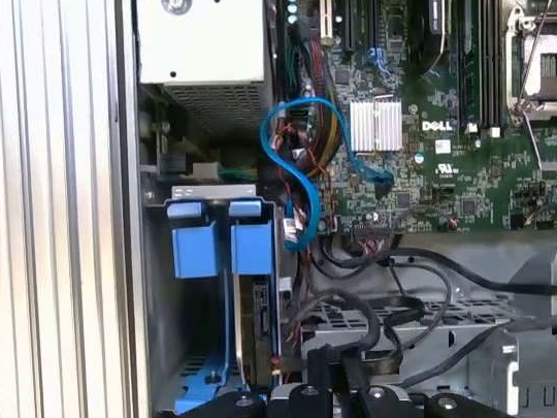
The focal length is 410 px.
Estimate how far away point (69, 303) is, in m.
0.363
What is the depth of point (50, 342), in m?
0.363
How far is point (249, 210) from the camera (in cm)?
21.1
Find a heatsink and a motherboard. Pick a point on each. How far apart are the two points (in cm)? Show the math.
Heatsink: at (377, 126), depth: about 34.3 cm
Motherboard: at (466, 184), depth: about 35.8 cm
Gap in the image plane: about 9.4 cm
Depth gap = 35.8 - 34.3 = 1.5 cm
Distance = sqrt(gap in the image plane^2 + depth gap^2) = sqrt(9.4^2 + 1.5^2) = 9.5 cm
